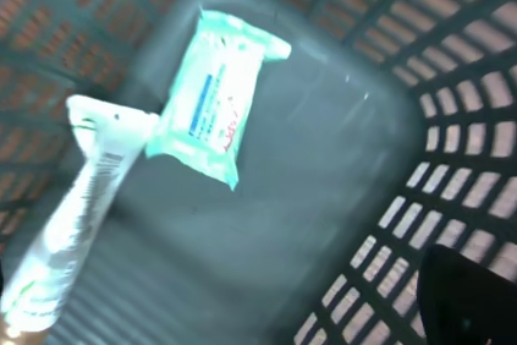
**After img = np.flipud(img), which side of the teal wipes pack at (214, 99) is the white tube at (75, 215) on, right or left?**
left

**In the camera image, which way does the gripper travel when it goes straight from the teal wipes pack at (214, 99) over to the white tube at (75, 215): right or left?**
left

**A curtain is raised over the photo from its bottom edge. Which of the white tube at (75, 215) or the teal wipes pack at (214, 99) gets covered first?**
the white tube

